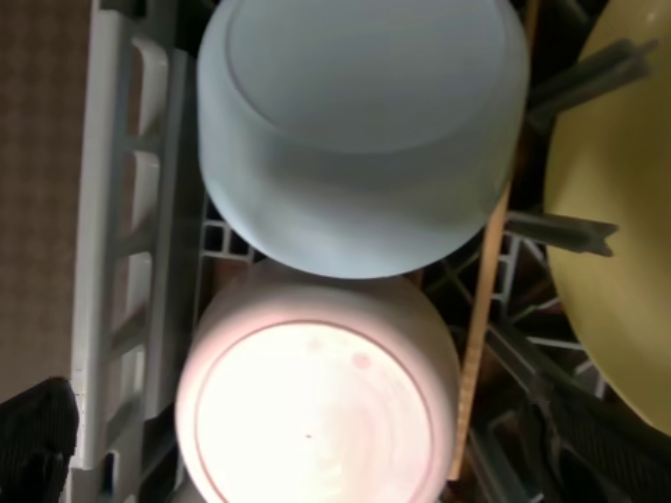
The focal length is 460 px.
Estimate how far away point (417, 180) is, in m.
0.127
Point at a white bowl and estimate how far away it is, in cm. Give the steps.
Pixel: (318, 391)
Opposite edges: (181, 382), (457, 382)
Span in the image = 457 − 181 = 276 px
Physical span ≈ 9.6 cm
Depth = focal length × physical span ÷ span in the image = 460 × 9.6 ÷ 276 = 16.0 cm
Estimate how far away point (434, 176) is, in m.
0.127
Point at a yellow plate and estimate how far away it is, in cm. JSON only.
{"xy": [645, 173], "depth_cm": 17.6}
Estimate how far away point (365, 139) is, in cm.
12.6
